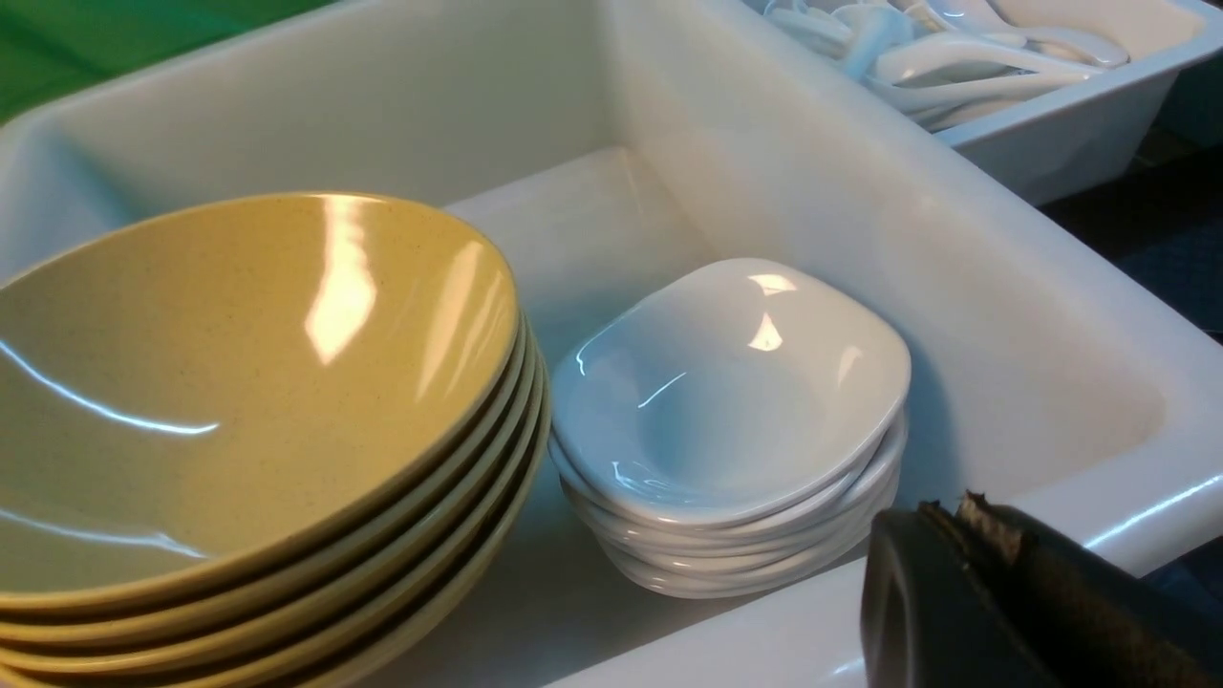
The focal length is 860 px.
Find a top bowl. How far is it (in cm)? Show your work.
Pixel: (728, 397)
Endpoints: (584, 477), (874, 315)
Apparent span = √((874 − 584)² + (477 − 315)²) = 332 px
Actual span ≈ 12.5 cm
Distance = focal length × actual span ÷ apparent span = 860 × 12.5 ÷ 332 = 32.4 cm
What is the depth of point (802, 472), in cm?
29.8
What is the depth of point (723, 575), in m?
0.301
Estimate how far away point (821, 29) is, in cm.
55.4
